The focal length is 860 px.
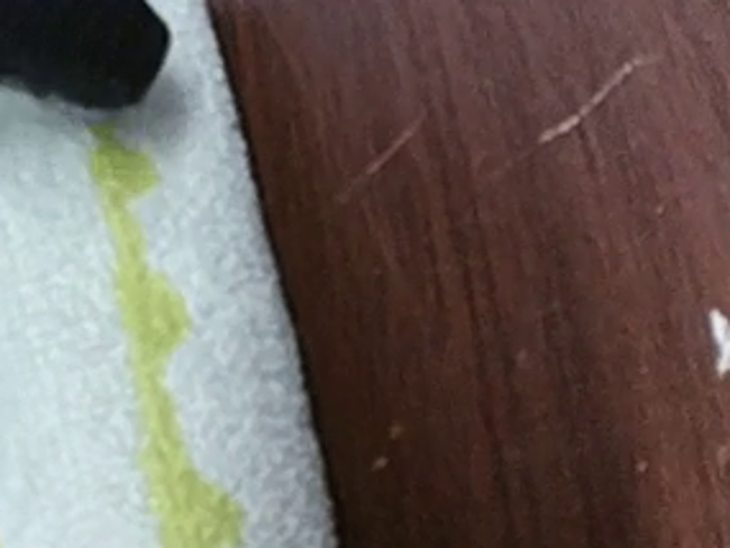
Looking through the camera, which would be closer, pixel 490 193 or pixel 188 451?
pixel 188 451

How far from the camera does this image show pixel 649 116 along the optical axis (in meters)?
0.097

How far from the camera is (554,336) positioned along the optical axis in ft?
0.317

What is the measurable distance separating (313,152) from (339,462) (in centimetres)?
4.5

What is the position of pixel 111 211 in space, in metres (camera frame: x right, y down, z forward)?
(-0.026, -0.007, 0.087)

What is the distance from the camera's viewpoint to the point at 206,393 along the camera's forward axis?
0.080 m

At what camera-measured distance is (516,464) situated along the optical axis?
0.095 m

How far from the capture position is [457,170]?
11.0 cm

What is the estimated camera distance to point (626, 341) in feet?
0.301

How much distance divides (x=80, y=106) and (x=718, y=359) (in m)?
0.073

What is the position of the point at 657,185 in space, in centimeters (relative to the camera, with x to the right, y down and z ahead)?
(3.3, -1.0, 9.4)

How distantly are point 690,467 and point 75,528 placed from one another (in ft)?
0.200

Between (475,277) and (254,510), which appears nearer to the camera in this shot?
(254,510)

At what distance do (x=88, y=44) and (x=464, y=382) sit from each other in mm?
58

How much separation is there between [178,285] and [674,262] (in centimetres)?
5.3

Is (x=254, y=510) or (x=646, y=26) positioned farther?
(x=646, y=26)

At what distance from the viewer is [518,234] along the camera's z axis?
0.103 metres

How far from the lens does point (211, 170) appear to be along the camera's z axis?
0.097 meters

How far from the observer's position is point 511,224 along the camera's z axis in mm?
103

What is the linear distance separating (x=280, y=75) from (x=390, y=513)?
0.226ft

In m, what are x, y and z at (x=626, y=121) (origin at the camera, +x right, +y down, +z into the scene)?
(0.031, -0.018, 0.098)
